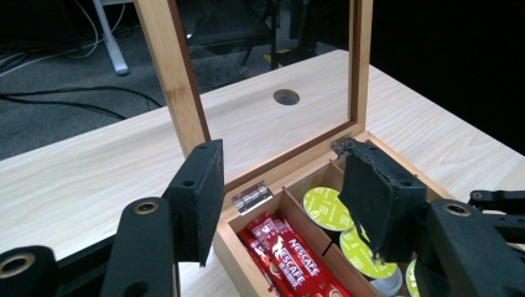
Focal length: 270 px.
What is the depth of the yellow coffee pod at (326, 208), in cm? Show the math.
True size ≈ 4.9 cm
Endpoints: (315, 188), (338, 231)
Size in pixels = √((338 − 315)² + (231 − 188)²) = 49 px
Depth = focal length × true size ÷ size in pixels = 270 × 4.9 ÷ 49 = 27.0 cm
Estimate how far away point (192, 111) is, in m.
0.202
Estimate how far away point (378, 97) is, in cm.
52.9
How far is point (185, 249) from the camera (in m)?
0.078
